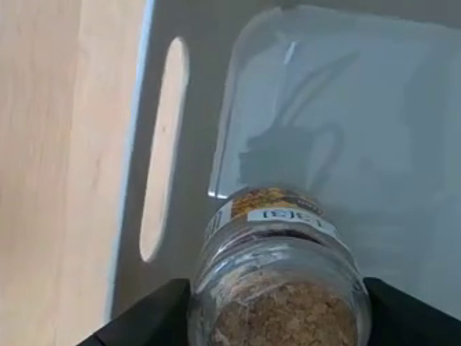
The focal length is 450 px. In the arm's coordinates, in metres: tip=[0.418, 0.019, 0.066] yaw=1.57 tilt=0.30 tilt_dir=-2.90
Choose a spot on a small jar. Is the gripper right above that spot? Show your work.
Small jar: at (277, 313)
Where the gripper would land: (272, 305)
Error right in the image ≈ 0.001 m
Error up in the image ≈ 0.004 m
Image right, in the arm's axes = (cos(yaw), sin(yaw)) = (cos(1.57), sin(1.57)) = (0.001, 1.000)
Image up, in the arm's axes = (-sin(yaw), cos(yaw)) = (-1.000, 0.001)
Move = error right × image right + error up × image up = 0.001 × (0.001, 1.000) + 0.004 × (-1.000, 0.001) = (-0.004, 0.001) m
New position = tip + move = (0.418, 0.019) + (-0.004, 0.001) = (0.414, 0.020) m
Distance to move = √((-0.004)² + 0.001²) = 0.004 m
Lined up (within 0.02 m)? 0.004 < 0.02, so yes
